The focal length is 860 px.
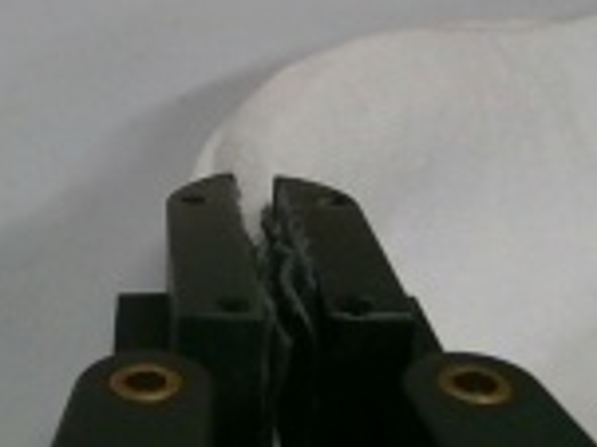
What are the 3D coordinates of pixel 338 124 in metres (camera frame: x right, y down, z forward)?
(0.006, -0.017, 0.148)

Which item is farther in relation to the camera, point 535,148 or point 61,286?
point 535,148

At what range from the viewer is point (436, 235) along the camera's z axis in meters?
0.154

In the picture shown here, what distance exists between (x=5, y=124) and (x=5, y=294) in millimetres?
30

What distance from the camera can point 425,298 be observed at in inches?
5.76

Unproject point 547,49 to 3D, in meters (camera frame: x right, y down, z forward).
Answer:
(0.052, -0.037, 0.193)

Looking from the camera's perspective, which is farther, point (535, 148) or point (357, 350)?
point (535, 148)

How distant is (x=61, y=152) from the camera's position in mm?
135

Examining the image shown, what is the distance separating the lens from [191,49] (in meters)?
0.158

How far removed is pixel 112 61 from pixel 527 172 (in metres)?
0.082

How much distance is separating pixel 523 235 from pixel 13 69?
9.6 cm

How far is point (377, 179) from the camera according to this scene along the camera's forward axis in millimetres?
150

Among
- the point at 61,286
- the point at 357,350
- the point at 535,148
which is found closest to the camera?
the point at 357,350

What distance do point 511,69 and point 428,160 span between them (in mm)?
38

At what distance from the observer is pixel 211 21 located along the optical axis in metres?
0.164

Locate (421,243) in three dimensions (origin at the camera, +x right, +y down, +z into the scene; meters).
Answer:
(0.020, 0.003, 0.152)

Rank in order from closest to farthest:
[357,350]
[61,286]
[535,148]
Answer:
[357,350] → [61,286] → [535,148]

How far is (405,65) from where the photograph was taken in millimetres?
167

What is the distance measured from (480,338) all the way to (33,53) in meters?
0.089

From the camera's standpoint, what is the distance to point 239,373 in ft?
0.256

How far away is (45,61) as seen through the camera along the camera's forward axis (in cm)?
14.2

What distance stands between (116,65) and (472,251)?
0.231 ft
